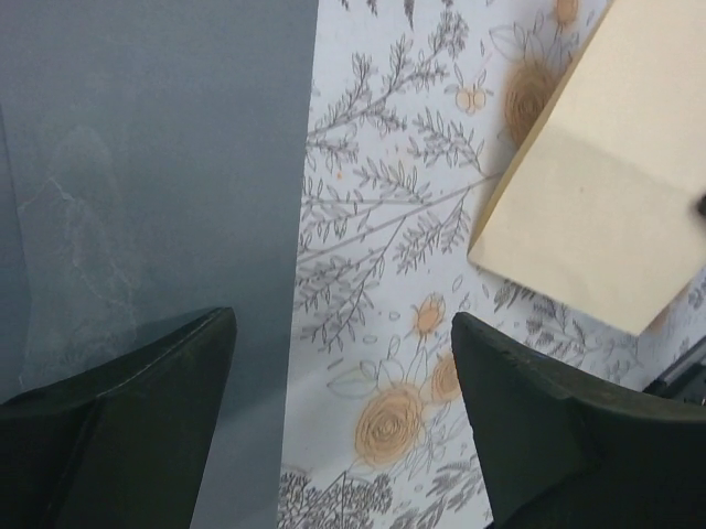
Please estimate how far the envelope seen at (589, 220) lies ahead of the gripper tips along its pointing axis. (in inches) Format: JSON
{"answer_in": 2.5}

Relative to my fingertips, how far to the side is the envelope? (in inches) Format: JSON Count right as positive.
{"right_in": 4.6}

